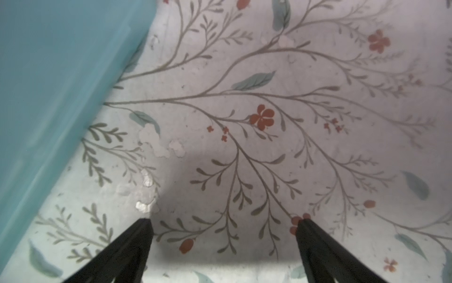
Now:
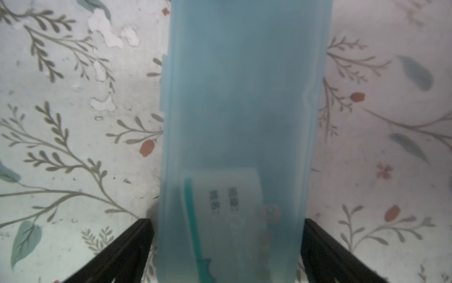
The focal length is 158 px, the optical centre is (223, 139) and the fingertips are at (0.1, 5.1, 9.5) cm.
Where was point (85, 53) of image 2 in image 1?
[134, 161]
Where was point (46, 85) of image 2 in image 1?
[94, 189]
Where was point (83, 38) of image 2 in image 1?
[133, 149]
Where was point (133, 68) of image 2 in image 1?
[178, 176]
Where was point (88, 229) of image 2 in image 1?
out of view
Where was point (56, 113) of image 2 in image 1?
[102, 214]
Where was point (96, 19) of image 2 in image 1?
[146, 133]
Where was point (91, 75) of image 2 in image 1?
[138, 180]
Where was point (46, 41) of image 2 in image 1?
[97, 150]
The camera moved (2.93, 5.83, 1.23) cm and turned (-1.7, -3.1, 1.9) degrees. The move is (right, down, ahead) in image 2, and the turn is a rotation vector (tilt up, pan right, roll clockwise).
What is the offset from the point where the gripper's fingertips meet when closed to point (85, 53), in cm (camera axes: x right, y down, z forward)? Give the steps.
Match in image 1: (134, 161)
Lens distortion: small
Corrected for the turn = (134, 161) rotated by (1.7, 3.1, -1.9) degrees = (146, 158)
Shift in y = 158 - 53 = 105 px
Pixels from centre = 158 - 139 = 19 px
Depth = (focal length * move down - pixels from centre * move ahead) / shift = (158 * 5.83 - 19 * 1.23) / 105 = (921.14 - 23.37) / 105 = 897.77 / 105 = 8.6 cm
Right of the camera ~ -7.5 cm
Down from the camera ~ -4.3 cm
Offset = (right, down, depth) - fingertips = (-7.5, -4.3, 8.6) - (0.1, 5.1, 9.5) = (-7.6, -9.4, -0.9) cm
If I closed now, would that point be between the fingertips? no
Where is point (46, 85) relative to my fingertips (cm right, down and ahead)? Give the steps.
Match in image 1: (94, 189)
Lens distortion: small
Corrected for the turn = (94, 189) rotated by (1.7, 3.1, -1.9) degrees = (110, 186)
Shift in y = 186 - 85 = 101 px
Pixels from centre = 186 - 139 = 47 px
Depth = (focal length * move down - pixels from centre * move ahead) / shift = (158 * 5.83 - 47 * 1.23) / 101 = (921.14 - 57.81) / 101 = 863.33 / 101 = 8.5 cm
Right of the camera ~ -9.6 cm
Down from the camera ~ -2.7 cm
Offset = (right, down, depth) - fingertips = (-9.6, -2.7, 8.5) - (0.1, 5.1, 9.5) = (-9.7, -7.8, -1.0) cm
If I closed now, would that point be between the fingertips? no
